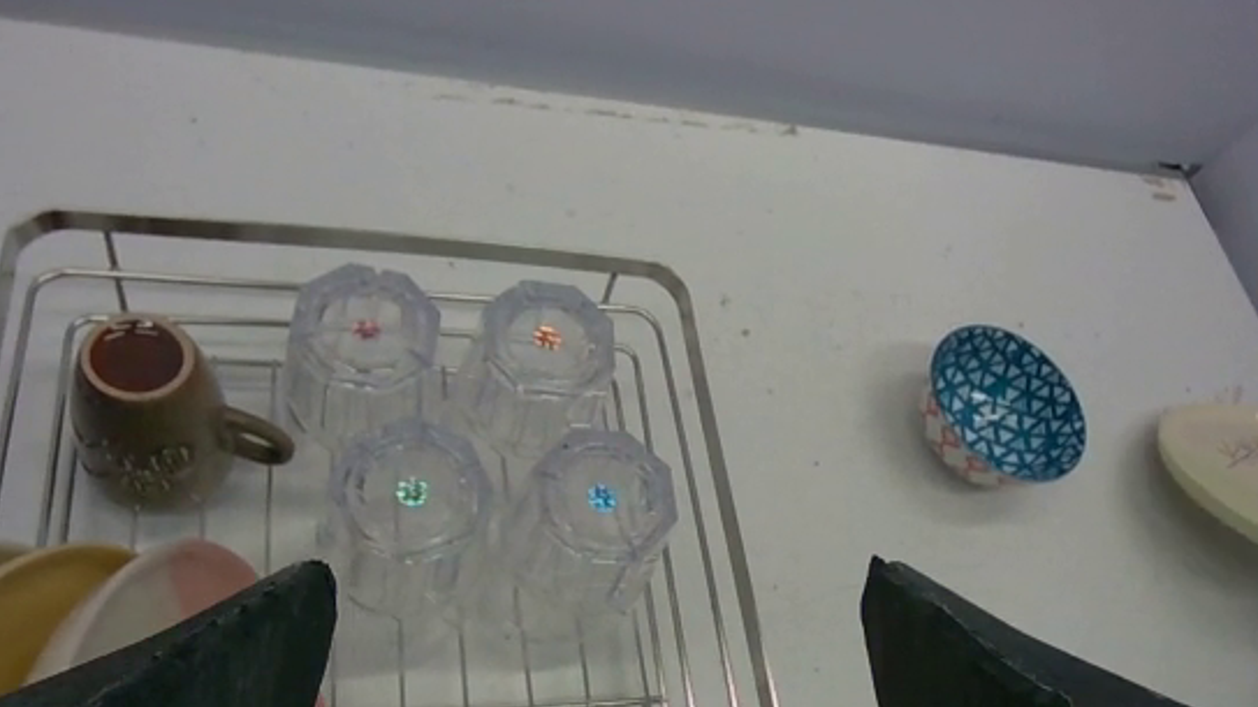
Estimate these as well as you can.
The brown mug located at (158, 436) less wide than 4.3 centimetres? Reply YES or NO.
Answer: NO
